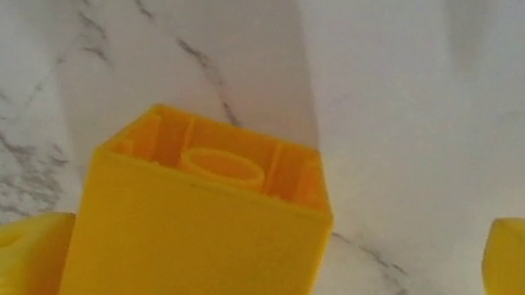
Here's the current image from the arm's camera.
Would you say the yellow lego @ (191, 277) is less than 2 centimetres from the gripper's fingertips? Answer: nope
